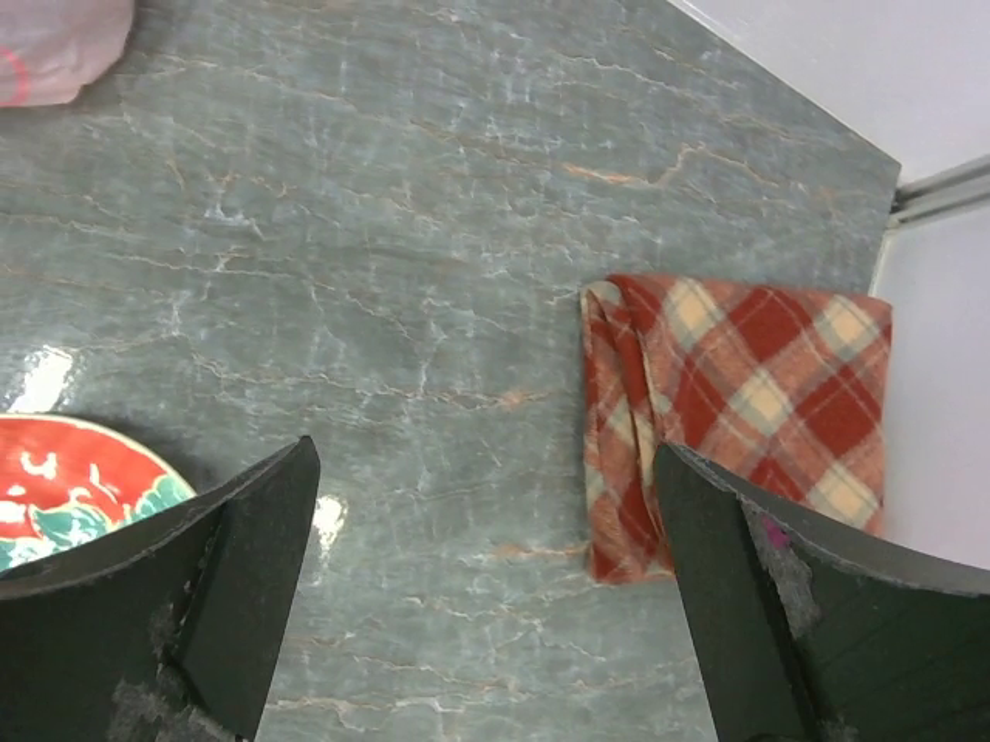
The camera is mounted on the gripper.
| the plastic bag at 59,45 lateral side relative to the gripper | left |
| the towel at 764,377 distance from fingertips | 36 cm |
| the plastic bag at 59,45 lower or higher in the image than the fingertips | higher |
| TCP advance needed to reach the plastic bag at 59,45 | 23 cm |
